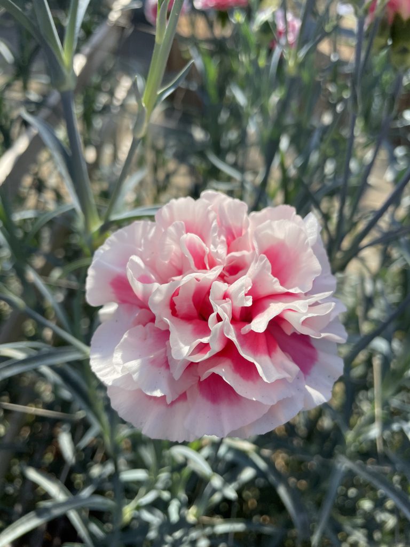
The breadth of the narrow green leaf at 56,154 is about 0.4 centimeters.
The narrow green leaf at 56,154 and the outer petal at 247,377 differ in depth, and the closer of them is the outer petal.
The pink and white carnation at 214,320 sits 16.7 centimeters from the camera.
